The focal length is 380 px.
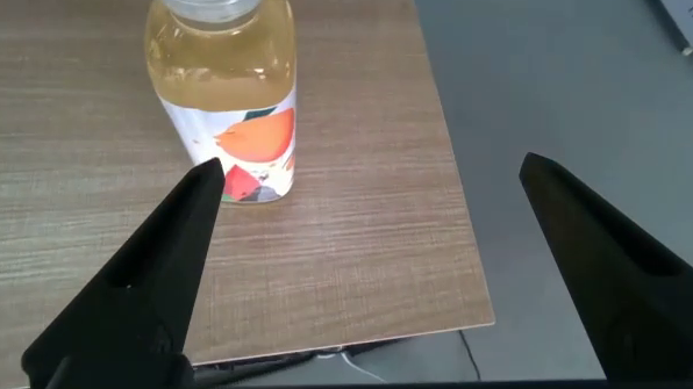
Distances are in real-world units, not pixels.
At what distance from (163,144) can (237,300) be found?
12.5cm

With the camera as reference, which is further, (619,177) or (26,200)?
(619,177)

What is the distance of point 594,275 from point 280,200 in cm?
21.4

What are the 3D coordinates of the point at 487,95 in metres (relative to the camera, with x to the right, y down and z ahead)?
(0.474, -0.334, 1.282)

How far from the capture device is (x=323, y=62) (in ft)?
1.058

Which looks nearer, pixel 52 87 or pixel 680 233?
pixel 52 87

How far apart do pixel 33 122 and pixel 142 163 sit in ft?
0.274

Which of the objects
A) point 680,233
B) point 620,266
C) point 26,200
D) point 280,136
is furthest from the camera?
point 680,233

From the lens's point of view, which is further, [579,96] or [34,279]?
[579,96]

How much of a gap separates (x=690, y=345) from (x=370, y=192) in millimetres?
229

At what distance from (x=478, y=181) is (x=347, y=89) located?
3.115 ft

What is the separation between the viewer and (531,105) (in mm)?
1296

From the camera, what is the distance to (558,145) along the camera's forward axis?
1.261m

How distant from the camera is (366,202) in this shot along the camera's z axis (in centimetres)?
28.4

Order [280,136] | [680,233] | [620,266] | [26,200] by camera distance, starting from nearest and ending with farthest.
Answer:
[620,266] < [280,136] < [26,200] < [680,233]

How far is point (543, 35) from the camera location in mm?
1402

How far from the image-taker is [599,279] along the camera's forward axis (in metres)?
0.085

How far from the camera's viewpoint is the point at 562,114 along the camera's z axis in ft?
4.276

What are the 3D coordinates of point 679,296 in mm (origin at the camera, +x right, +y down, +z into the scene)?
(61, 19, 70)

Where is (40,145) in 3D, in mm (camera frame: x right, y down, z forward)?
(-214, -34, 259)

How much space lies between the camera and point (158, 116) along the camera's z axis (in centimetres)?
28.1

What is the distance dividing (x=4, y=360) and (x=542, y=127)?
139.6cm

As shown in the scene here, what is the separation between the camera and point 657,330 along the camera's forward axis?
6.9 centimetres
